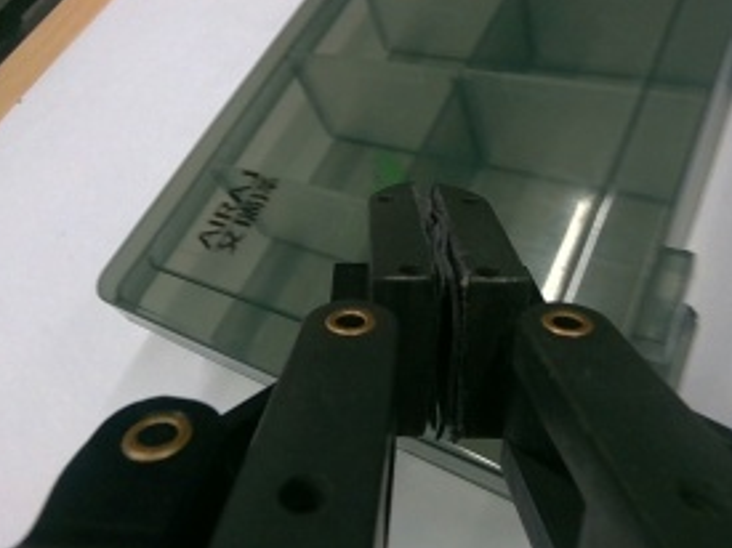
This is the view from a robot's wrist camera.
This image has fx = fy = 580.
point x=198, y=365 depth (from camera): 0.192m
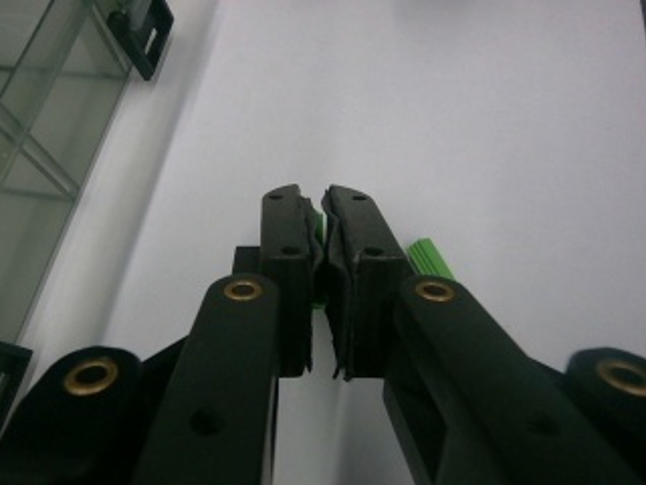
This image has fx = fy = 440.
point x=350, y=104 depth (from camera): 0.141m
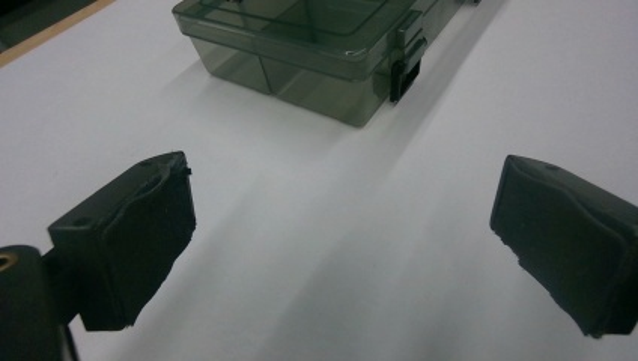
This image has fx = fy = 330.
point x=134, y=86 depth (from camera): 0.235m
